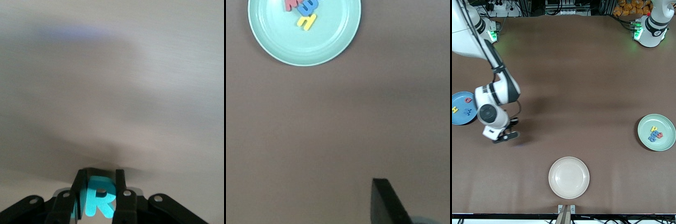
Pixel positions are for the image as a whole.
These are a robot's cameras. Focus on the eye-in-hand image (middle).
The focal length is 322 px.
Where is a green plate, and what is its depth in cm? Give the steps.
Pixel: (279, 33)
Opposite edges: (247, 9), (361, 9)
Size in pixels = 361 − 247 = 114 px
True size ≈ 20.1 cm
Depth = focal length × true size ÷ size in pixels = 322 × 20.1 ÷ 114 = 56.8 cm
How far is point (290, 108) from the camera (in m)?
0.63
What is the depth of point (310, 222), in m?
0.69
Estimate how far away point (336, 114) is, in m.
0.64
